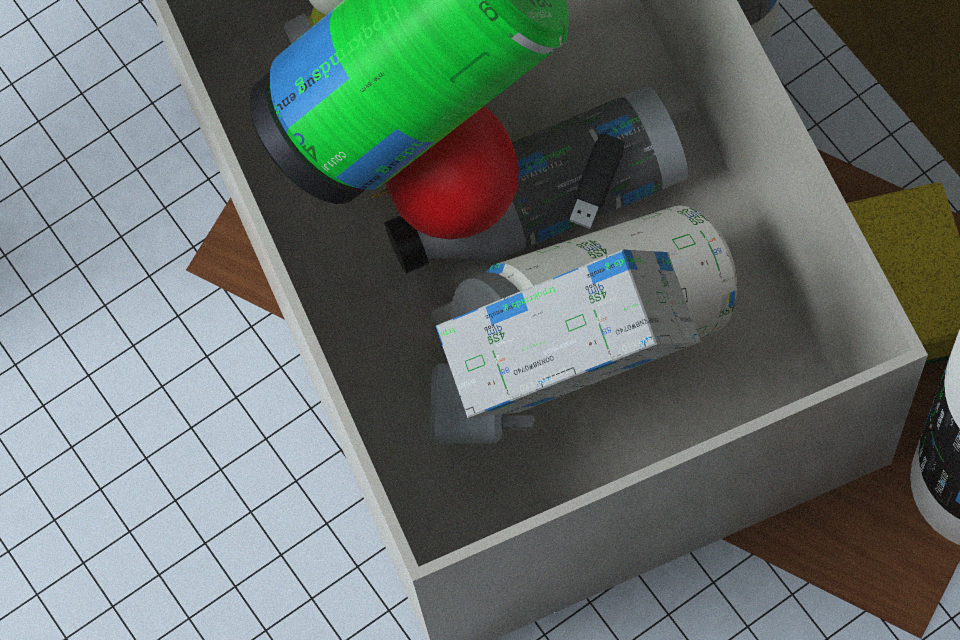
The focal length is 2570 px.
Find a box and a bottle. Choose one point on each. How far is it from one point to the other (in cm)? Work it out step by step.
Box: pixel (567, 333), depth ≈ 116.3 cm
Bottle: pixel (559, 179), depth ≈ 135.3 cm
Offset across the image ≈ 8.0 cm
Depth offset = 135.3 - 116.3 = 19.0 cm
Straight-line distance = sqrt(offset across the image^2 + depth offset^2) = sqrt(8.0^2 + 19.0^2) = 20.6 cm
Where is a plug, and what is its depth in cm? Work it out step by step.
Pixel: (597, 179)
Edges: (579, 224), (613, 137)
Apparent size = sqrt((613 - 579)^2 + (224 - 137)^2) = 93 px
Physical size ≈ 4.9 cm
Depth = focal length * physical size / apparent size = 2570 * 4.9 / 93 = 135.4 cm
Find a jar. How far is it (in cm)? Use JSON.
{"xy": [392, 84], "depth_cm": 120.8}
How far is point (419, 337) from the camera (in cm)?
138.2
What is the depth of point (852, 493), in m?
1.343
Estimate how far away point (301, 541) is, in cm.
134.9
